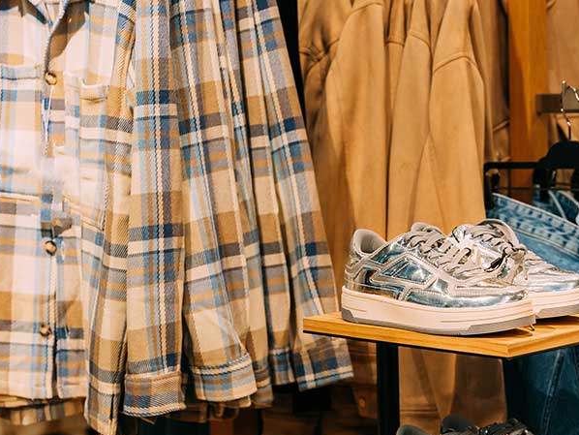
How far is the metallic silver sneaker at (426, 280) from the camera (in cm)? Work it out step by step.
Edge pixels: (340, 289), (536, 319)
Actual size across the line of sight ≈ 27.5 cm
Size in pixels = √((536 - 340)² + (319 - 289)²) = 198 px
Focal length ≈ 1160 px
Depth = focal length · actual size / size in pixels = 1160 · 27.5 / 198 = 161.1 cm
